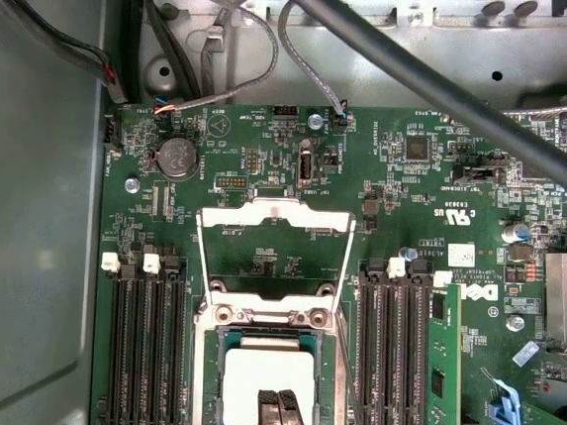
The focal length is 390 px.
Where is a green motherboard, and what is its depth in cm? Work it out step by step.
Position in the image: (451, 233)
Edge pixels: (97, 289), (545, 290)
Apparent size = √((545 − 97)² + (290 − 289)²) = 448 px
True size ≈ 22.5 cm
Distance from the camera = focal length × true size / apparent size = 390 × 22.5 / 448 = 19.6 cm
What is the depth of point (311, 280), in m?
0.198
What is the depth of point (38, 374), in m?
0.158
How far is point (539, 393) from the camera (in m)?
0.170
